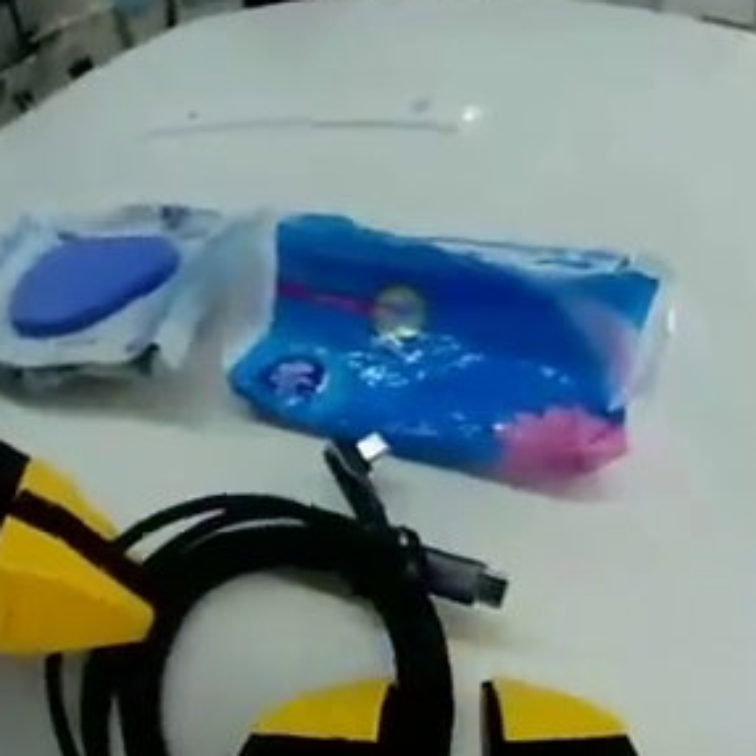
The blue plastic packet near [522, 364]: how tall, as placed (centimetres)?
3.8 centimetres.
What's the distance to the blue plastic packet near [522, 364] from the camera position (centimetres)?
17.7 centimetres.
